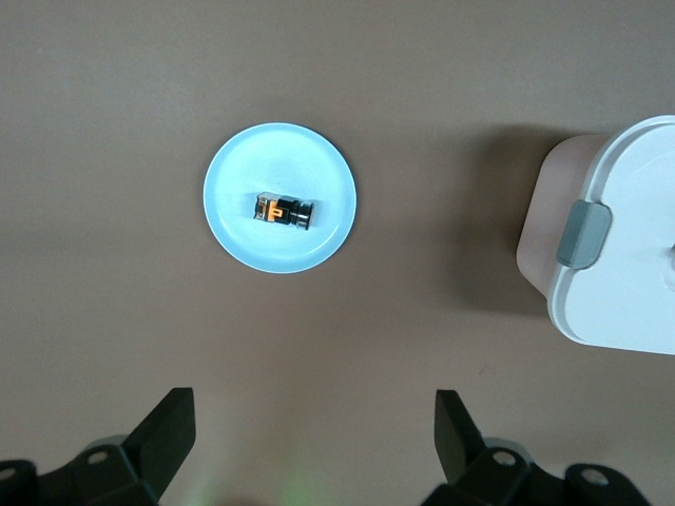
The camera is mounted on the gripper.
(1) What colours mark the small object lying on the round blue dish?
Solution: Black with orange markings
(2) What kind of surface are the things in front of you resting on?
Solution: They are resting on a plain, smooth, greyish-beige surface.
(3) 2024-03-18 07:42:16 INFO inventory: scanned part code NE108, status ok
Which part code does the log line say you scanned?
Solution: The log line gives the part code as NE108.
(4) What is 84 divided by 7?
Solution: It's 12
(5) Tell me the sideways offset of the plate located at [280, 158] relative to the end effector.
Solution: Should be 6.4 centimetres to the left.
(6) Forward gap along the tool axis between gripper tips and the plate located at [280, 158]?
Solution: Roughly 34.4 centimetres ahead of the tips.
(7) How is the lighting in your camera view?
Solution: The scene is softly lit, with a dark shadow on the left of the white container.
